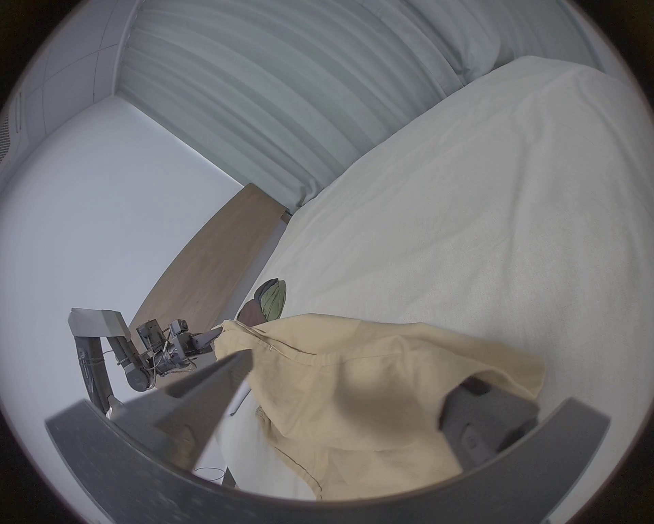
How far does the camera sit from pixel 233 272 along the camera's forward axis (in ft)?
3.36

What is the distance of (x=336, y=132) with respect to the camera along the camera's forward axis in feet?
3.09

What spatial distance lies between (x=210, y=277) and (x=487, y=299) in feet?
3.78

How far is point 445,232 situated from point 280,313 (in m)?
0.47

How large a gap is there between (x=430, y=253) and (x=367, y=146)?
1017 mm

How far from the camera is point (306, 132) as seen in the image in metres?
0.96

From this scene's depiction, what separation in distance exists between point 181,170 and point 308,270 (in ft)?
4.54

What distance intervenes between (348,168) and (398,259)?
40.42 inches

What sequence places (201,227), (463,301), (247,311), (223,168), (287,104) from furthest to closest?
(223,168) → (201,227) → (287,104) → (247,311) → (463,301)

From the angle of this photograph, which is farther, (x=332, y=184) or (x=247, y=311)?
(x=332, y=184)

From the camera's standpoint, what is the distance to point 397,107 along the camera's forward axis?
728mm

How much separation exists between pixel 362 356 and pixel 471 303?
0.425ft

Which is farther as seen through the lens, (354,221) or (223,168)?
(223,168)

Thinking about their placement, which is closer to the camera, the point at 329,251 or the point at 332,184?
the point at 329,251

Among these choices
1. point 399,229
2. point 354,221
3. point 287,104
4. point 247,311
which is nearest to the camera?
point 399,229

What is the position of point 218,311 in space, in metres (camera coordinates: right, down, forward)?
(-0.610, 0.279, 0.885)

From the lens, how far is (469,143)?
278 millimetres

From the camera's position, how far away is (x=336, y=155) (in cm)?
104.3

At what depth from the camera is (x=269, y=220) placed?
1.33 metres

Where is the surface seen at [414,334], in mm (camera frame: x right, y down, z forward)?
(89, 74, 161)

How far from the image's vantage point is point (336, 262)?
43.3 centimetres

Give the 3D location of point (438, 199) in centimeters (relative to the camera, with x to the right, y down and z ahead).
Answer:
(20.0, -11.2, 27.5)

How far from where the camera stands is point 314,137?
3.184ft
